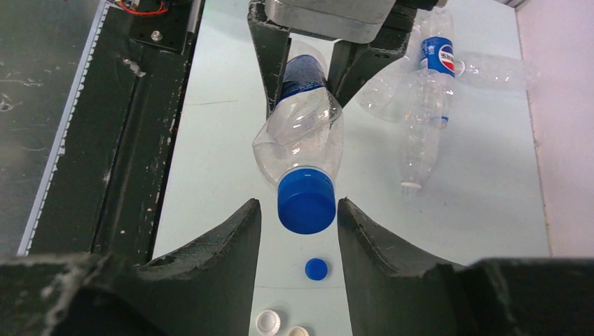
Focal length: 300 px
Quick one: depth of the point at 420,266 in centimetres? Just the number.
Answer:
6.8
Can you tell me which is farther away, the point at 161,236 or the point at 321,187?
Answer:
point at 161,236
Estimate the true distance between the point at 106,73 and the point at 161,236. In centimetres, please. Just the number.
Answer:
23.0
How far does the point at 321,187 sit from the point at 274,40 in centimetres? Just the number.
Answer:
8.3
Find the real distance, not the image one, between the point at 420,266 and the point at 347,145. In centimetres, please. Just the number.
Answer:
43.2
